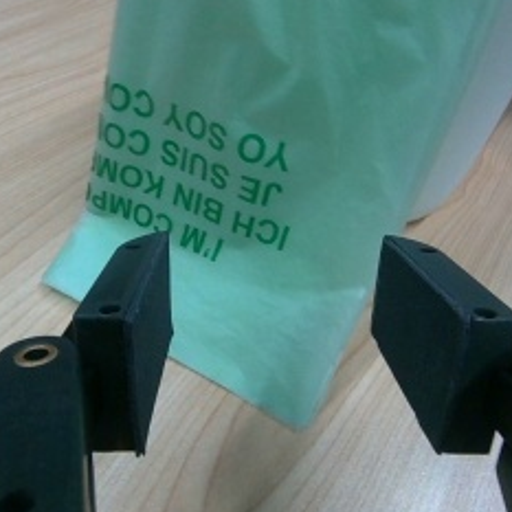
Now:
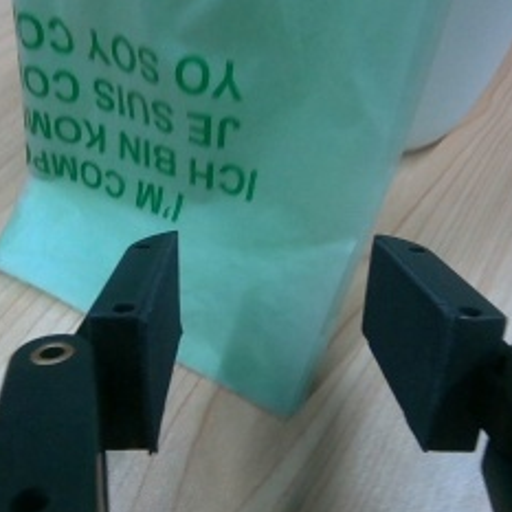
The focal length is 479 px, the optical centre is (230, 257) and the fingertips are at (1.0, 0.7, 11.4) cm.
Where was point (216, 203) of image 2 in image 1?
[251, 249]
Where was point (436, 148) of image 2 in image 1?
[422, 222]
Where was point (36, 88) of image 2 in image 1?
[112, 141]
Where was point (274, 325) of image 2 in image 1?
[293, 353]
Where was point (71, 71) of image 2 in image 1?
[146, 131]
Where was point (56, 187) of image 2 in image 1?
[108, 223]
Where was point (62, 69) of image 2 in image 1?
[138, 129]
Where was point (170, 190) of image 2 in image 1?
[212, 234]
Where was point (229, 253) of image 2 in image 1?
[259, 291]
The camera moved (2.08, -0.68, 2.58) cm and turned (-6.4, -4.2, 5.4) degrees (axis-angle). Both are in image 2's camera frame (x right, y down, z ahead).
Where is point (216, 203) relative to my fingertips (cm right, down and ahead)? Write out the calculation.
Same point in image 1: (251, 249)
Lens distortion: small
Without the rotation = (251, 249) rotated by (6.4, 4.2, -5.4) degrees = (283, 191)
Parallax in x = 283 - 216 = 67 px
Pixels from centre = 283 - 230 = 53 px
Depth = (focal length × move right - pixels from centre × move ahead) / parallax = (479 × 2.08 - 53 × 2.58) / 67 = (996.32 - 136.74) / 67 = 859.58 / 67 = 12.8 cm
Right of the camera = (x - centre x) × depth / focal length = (216 - 230) × 12.8 / 479 = -0.4 cm
Down from the camera = (y - centre y) × depth / focal length = (203 - 257) × 12.8 / 479 = -1.4 cm
From the fingertips = (right, down, depth) - fingertips = (-0.4, -1.4, 12.8) - (1.0, 0.7, 11.4) = (-1.4, -2.1, 1.4) cm
Is that point where the fingertips would close? no
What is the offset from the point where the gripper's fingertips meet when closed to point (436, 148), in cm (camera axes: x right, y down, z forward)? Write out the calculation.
Same point in image 1: (422, 222)
Lens distortion: small
Without the rotation = (422, 222) rotated by (6.4, 4.2, -5.4) degrees = (461, 145)
Parallax in x = 461 - 436 = 25 px
Pixels from centre = 461 - 230 = 231 px
Depth = (focal length × move right - pixels from centre × move ahead) / parallax = (479 × 2.08 - 231 × 2.58) / 25 = (996.32 - 595.98) / 25 = 400.34 / 25 = 16.0 cm
Right of the camera = (x - centre x) × depth / focal length = (436 - 230) × 16.0 / 479 = 6.9 cm
Down from the camera = (y - centre y) × depth / focal length = (148 - 257) × 16.0 / 479 = -3.6 cm
From the fingertips = (right, down, depth) - fingertips = (6.9, -3.6, 16.0) - (1.0, 0.7, 11.4) = (5.9, -4.3, 4.6) cm
Is that point where the fingertips would close? no
